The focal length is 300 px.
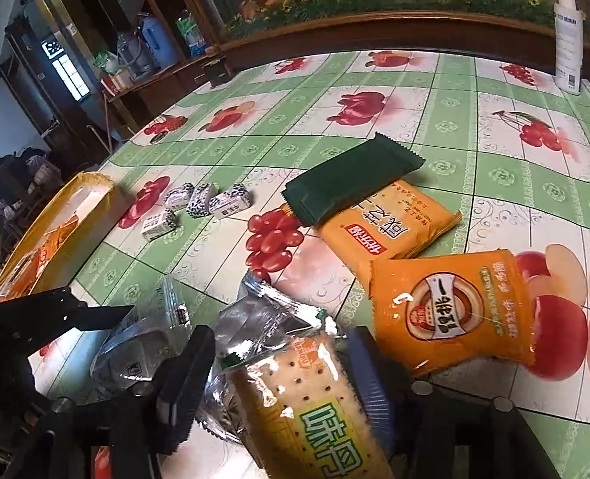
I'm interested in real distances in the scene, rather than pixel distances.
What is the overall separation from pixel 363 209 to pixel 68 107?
410.3cm

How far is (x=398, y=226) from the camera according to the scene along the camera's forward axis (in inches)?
6.49

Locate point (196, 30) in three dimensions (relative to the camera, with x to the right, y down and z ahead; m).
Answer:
(-0.489, -1.097, 1.182)

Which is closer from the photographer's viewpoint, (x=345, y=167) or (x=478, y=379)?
(x=478, y=379)

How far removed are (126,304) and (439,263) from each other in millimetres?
238

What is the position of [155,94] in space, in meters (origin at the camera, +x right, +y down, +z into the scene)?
(-0.809, -0.873, 1.449)

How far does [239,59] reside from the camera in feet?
4.07

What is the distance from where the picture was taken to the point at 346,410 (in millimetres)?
94

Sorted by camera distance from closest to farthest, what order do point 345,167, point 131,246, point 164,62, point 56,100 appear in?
point 345,167, point 131,246, point 164,62, point 56,100

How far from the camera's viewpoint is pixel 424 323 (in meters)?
0.13

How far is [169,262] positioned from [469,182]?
0.25m

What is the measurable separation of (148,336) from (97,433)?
0.10 meters

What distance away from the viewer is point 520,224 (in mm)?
156

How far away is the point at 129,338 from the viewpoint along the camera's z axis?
15.1 cm

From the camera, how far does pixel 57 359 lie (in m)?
0.20

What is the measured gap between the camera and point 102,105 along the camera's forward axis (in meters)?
1.84

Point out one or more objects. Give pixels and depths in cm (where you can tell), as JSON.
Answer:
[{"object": "round logo", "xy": [449, 308], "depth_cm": 12.6}, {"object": "yellow tray", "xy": [56, 222]}, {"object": "green-edged cracker pack", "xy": [314, 433], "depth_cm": 9.0}, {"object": "orange biscuit pack", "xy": [386, 227], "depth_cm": 16.7}, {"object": "dark green packet", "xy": [349, 184], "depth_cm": 18.8}, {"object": "silver packet", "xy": [266, 322], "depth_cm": 14.1}]
